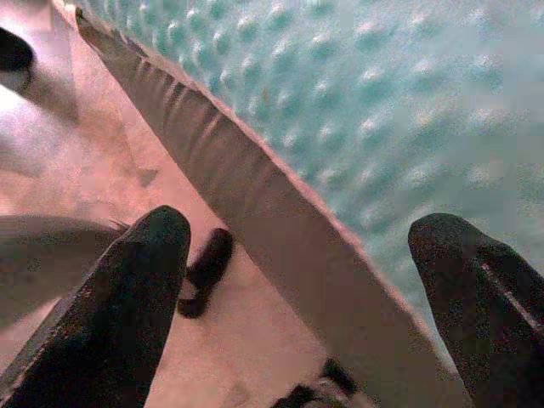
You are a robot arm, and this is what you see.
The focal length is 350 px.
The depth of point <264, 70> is 0.14 m.
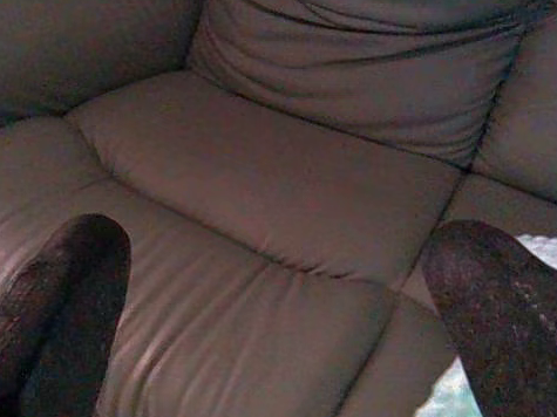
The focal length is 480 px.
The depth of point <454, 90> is 0.68 m.
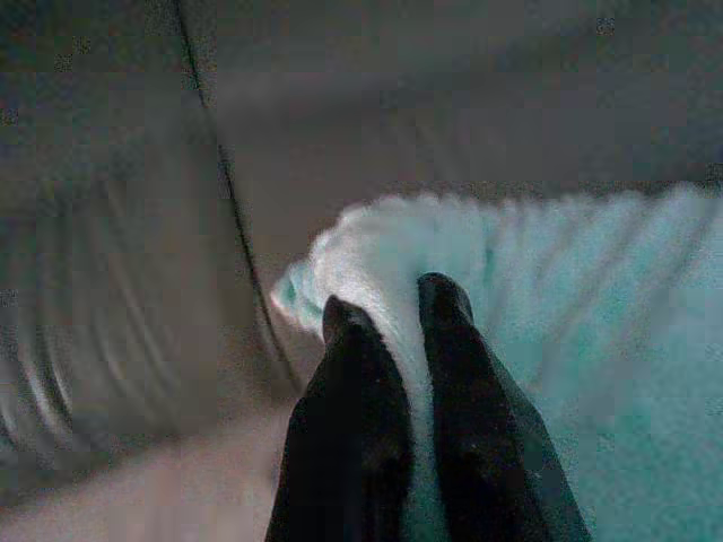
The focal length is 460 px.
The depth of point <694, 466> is 0.07 m.
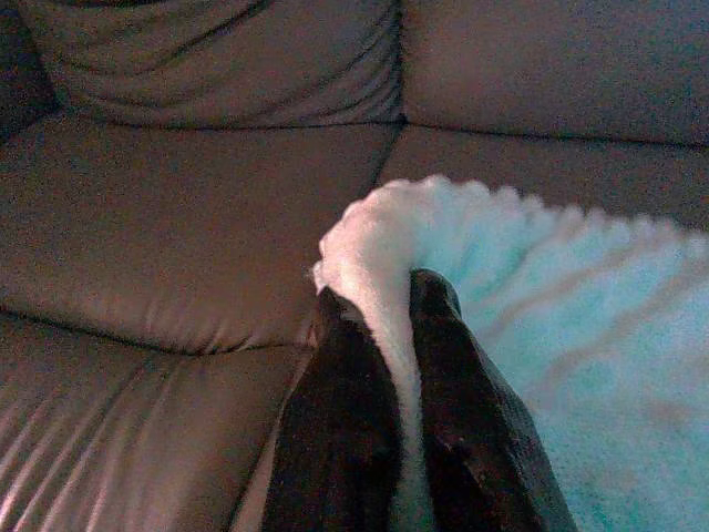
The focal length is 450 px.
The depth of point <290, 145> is 0.51 m.
